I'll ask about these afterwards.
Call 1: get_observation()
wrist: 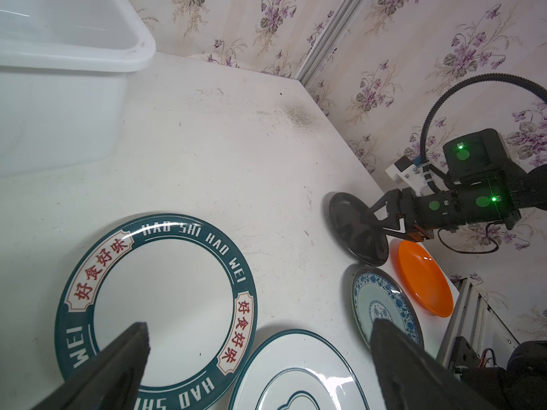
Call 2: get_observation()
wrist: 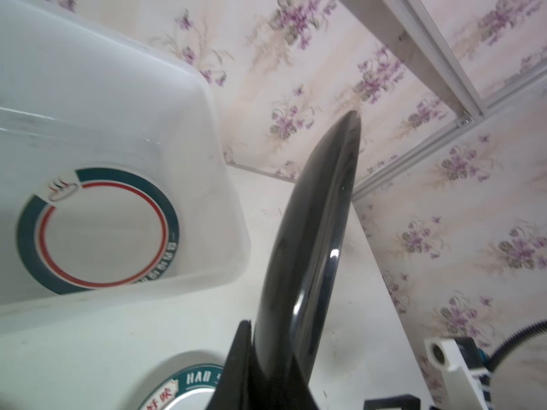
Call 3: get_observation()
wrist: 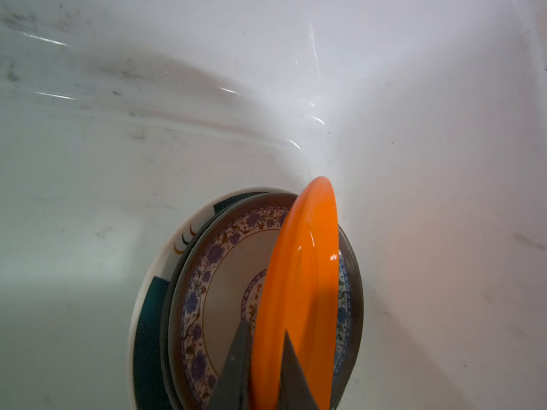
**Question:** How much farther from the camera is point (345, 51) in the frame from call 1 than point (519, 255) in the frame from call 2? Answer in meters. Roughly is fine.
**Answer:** 0.15 m

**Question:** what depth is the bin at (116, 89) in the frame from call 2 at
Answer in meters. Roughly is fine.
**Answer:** About 0.32 m

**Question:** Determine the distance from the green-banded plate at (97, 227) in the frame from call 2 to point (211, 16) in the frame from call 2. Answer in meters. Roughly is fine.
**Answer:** About 0.32 m

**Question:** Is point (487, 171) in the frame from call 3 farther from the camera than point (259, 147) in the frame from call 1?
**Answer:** Nope

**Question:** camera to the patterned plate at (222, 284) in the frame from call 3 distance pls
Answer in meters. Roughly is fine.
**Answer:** About 0.15 m

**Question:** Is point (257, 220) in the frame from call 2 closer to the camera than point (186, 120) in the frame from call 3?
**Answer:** Nope

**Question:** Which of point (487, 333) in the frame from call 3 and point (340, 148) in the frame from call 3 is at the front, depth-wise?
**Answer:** Point (487, 333) in the frame from call 3

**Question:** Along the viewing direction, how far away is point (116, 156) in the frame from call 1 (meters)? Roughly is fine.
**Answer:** About 0.28 m

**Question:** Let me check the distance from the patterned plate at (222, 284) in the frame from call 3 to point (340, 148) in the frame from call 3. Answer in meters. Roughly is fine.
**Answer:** About 0.17 m

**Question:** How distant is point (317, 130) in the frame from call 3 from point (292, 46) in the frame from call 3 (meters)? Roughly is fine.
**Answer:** About 0.09 m

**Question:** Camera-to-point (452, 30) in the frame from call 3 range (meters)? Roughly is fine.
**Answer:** About 0.15 m

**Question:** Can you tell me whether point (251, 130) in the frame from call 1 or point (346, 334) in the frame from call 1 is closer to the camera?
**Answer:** Point (346, 334) in the frame from call 1

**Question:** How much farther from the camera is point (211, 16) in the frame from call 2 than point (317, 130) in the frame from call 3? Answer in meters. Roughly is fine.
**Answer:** 0.10 m

